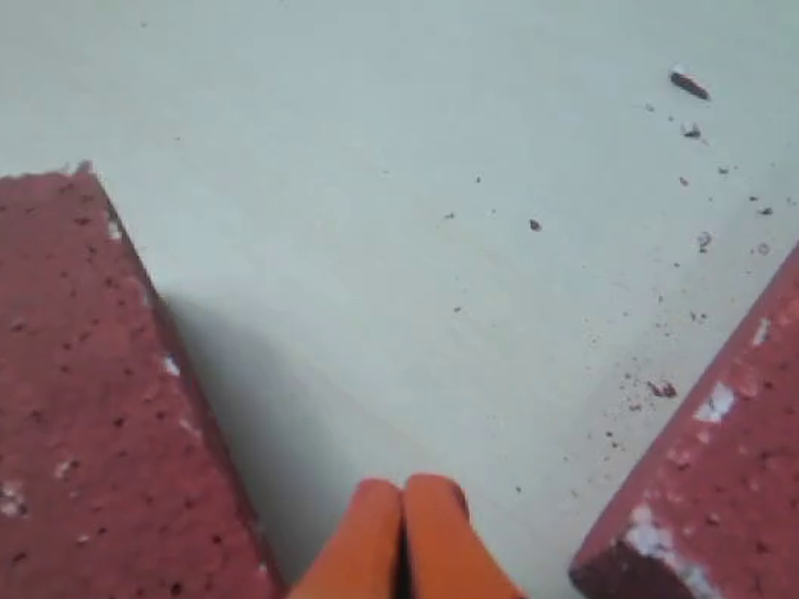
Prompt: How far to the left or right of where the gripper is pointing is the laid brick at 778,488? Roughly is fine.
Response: right by 58 mm

